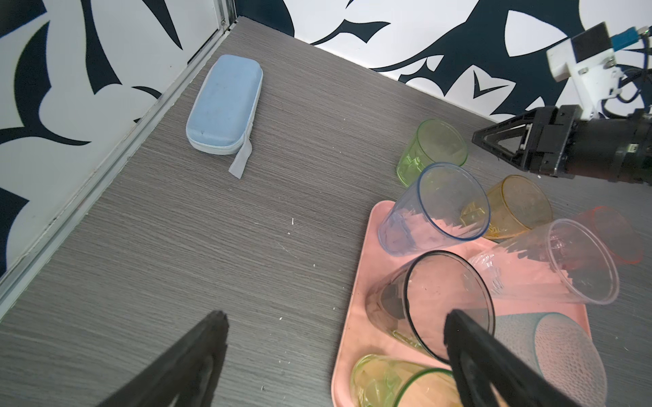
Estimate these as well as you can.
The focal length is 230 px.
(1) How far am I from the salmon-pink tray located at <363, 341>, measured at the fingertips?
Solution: 9.4 inches
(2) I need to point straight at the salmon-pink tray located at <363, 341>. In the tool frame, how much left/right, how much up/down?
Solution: right by 1.5 inches and down by 7.9 inches
